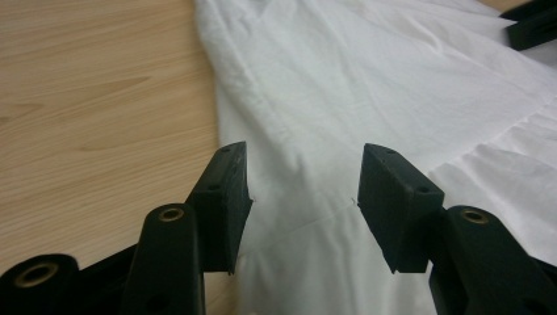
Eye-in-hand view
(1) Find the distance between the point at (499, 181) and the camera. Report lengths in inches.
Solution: 7.1 inches
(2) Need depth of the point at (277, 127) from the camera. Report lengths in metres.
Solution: 0.200 metres
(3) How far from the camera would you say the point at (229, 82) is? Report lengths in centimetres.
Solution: 22.4 centimetres
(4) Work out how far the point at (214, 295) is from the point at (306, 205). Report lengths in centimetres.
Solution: 6.8 centimetres
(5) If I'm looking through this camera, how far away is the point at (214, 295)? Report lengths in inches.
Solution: 5.3 inches
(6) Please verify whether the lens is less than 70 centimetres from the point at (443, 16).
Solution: yep
